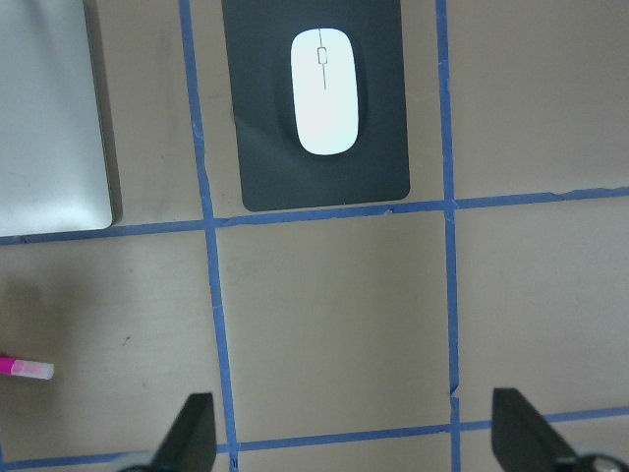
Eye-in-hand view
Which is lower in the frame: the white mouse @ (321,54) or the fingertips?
In the frame, the fingertips appear lower than the white mouse @ (321,54).
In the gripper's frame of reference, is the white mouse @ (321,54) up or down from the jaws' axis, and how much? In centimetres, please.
Move 19.3cm up.
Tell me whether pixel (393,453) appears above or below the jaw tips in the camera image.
In the camera image, pixel (393,453) is below the jaw tips.
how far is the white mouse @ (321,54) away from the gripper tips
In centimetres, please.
Close to 32.8cm.
